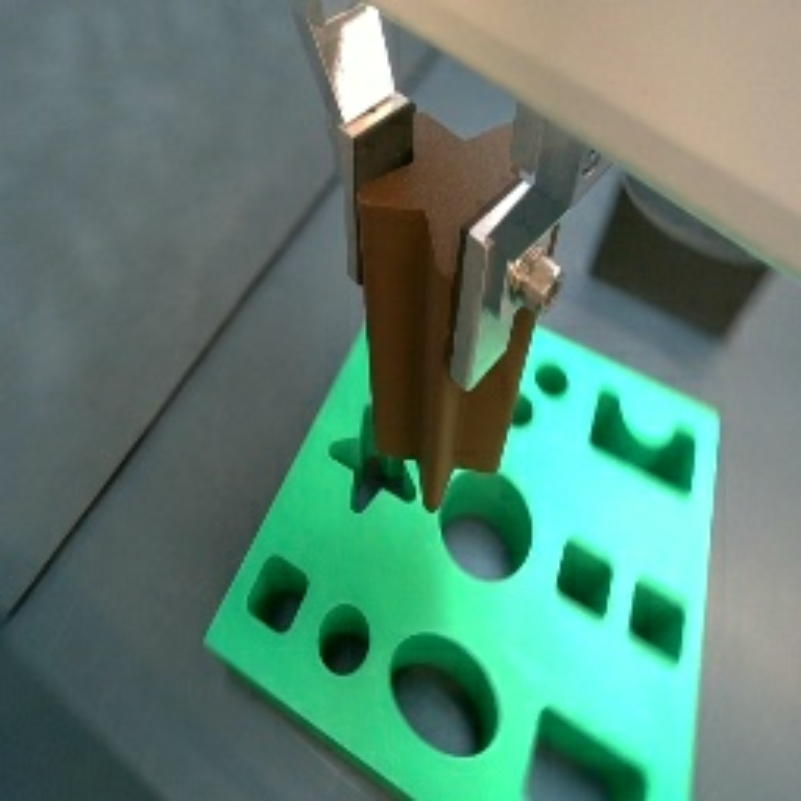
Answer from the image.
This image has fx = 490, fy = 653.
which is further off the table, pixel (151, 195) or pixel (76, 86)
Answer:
pixel (76, 86)
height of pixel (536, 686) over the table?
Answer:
~4.9 cm
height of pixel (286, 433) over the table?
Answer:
~0.0 cm
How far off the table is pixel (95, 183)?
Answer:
~8.9 cm
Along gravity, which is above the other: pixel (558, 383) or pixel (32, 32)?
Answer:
pixel (32, 32)
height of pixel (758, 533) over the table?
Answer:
~0.0 cm
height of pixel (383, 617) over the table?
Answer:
~4.9 cm
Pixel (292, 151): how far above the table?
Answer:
~3.4 cm
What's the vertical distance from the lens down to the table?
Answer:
~30.4 cm
